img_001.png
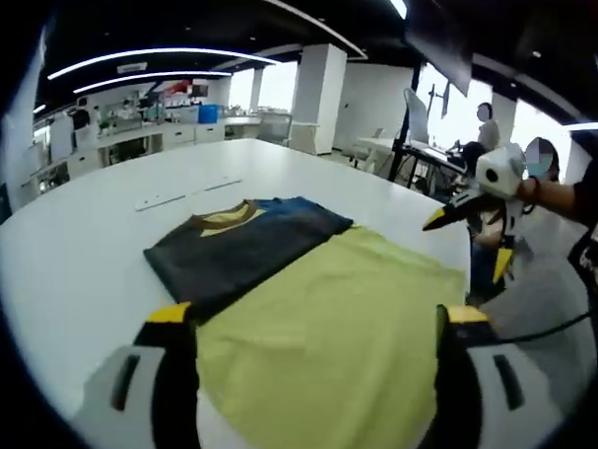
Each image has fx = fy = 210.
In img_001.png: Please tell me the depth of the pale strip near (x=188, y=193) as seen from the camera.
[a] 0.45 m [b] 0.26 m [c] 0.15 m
a
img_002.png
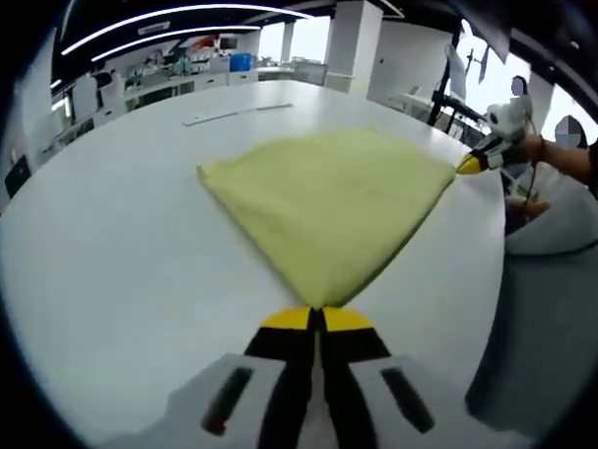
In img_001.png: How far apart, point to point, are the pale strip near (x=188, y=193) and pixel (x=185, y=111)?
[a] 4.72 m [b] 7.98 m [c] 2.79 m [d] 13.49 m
c
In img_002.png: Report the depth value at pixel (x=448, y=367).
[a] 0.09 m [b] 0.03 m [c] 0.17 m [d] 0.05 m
a
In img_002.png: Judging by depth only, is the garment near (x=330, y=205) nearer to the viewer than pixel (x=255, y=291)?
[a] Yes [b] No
b
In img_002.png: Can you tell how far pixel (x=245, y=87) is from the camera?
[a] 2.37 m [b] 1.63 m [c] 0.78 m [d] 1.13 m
c
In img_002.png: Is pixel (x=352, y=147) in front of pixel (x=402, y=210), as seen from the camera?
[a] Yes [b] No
b
